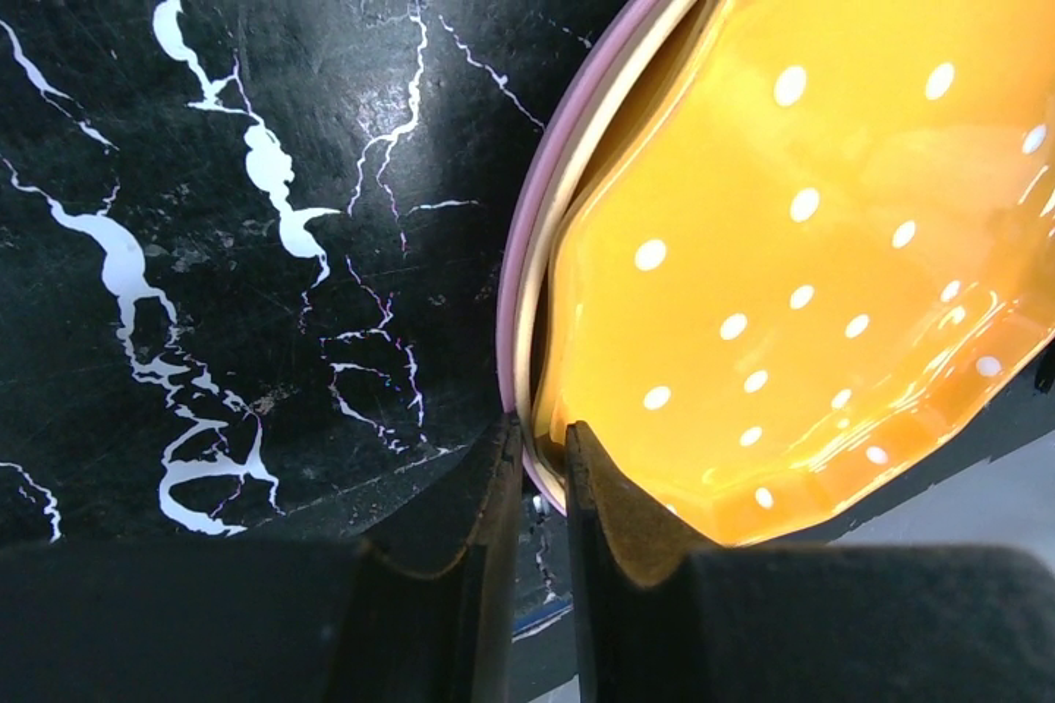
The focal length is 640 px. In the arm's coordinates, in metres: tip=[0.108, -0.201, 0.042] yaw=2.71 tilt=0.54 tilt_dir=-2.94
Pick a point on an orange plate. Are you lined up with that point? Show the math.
Orange plate: at (821, 264)
Spot straight below the gripper: (489, 363)
Offset right in the picture ~ 0.083 m
Offset up in the picture ~ 0.026 m
Picture right, in the arm's axes = (cos(yaw), sin(yaw)) = (cos(2.71), sin(2.71)) = (-0.908, 0.418)
Picture up, in the arm's axes = (-sin(yaw), cos(yaw)) = (-0.418, -0.908)
Move = offset right * picture right + offset up * picture up = 0.083 * (-0.908, 0.418) + 0.026 * (-0.418, -0.908) = (-0.086, 0.011) m
New position = tip + move = (0.108, -0.201) + (-0.086, 0.011) = (0.022, -0.190) m
Distance to move = sqrt((-0.086)**2 + 0.011**2) = 0.087 m
Lined up (within 0.02 m)? 0.087 >= 0.02, so no
